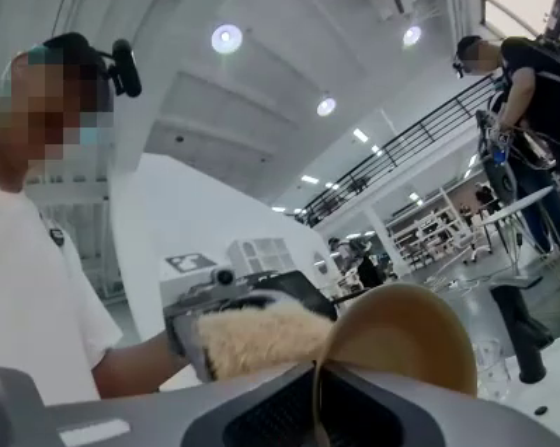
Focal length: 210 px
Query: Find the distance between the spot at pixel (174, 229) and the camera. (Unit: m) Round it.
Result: Maybe 2.67m.
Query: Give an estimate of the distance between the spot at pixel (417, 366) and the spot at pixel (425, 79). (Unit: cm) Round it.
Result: They're about 783cm apart.
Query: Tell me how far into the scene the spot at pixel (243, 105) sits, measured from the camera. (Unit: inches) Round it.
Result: The camera is 227in from the spot at pixel (243, 105).
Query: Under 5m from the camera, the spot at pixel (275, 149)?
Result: no
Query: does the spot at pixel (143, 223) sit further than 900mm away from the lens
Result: yes
